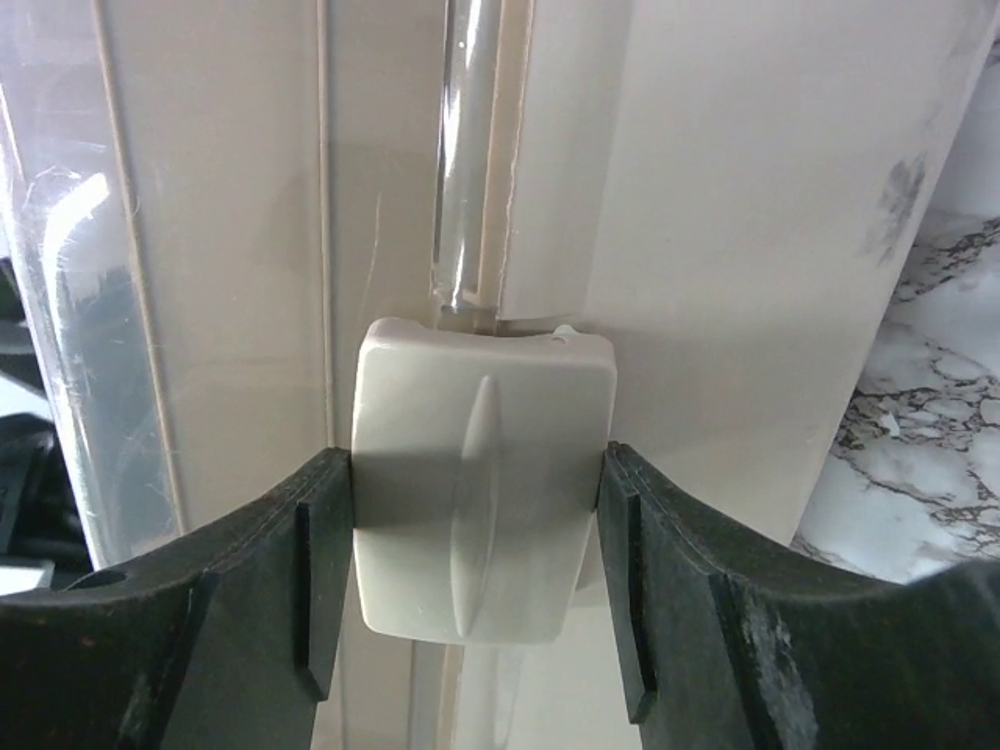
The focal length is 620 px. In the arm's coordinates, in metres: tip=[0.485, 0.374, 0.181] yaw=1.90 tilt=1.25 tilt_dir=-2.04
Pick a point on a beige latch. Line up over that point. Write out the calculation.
Beige latch: at (477, 391)
Going straight down, the gripper lands at: (892, 405)
Error right in the image ≈ 0.017 m (as if seen from straight overhead; perspective puts the point's pixel left of the landing spot)
Error up in the image ≈ 0.019 m
Image right, in the arm's axes = (cos(yaw), sin(yaw)) = (cos(1.90), sin(1.90)) = (-0.323, 0.946)
Image up, in the arm's axes = (-sin(yaw), cos(yaw)) = (-0.946, -0.323)
Move = error right * image right + error up * image up = 0.017 * (-0.323, 0.946) + 0.019 * (-0.946, -0.323) = (-0.023, 0.010) m
New position = tip + move = (0.485, 0.374) + (-0.023, 0.010) = (0.462, 0.384) m
Distance to move = sqrt((-0.023)^2 + 0.010^2) = 0.025 m
Lined up to begin with (within 0.02 m)? 0.025 >= 0.02, so no
